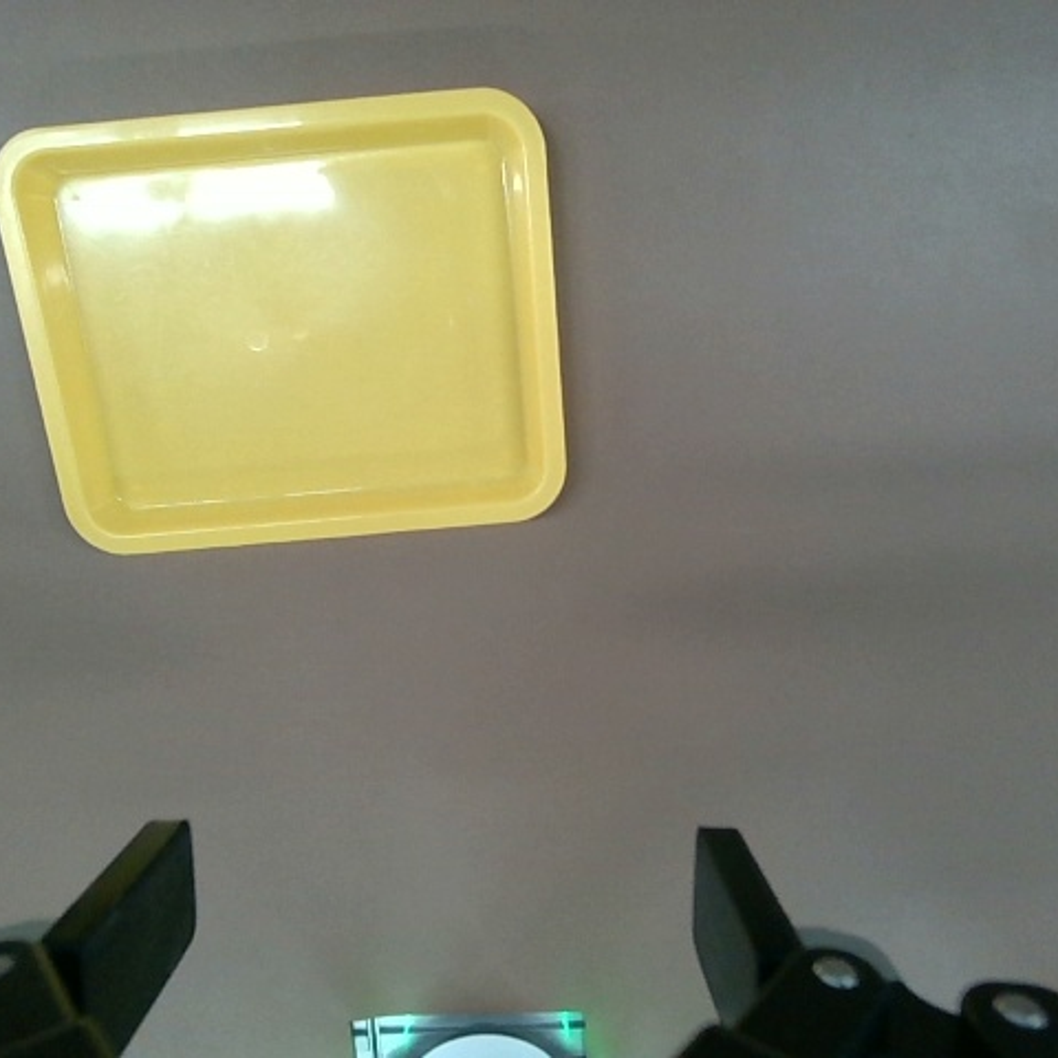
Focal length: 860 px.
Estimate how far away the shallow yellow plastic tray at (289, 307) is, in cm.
54.1
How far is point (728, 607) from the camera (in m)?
0.616
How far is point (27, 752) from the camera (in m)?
0.643
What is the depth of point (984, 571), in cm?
61.1
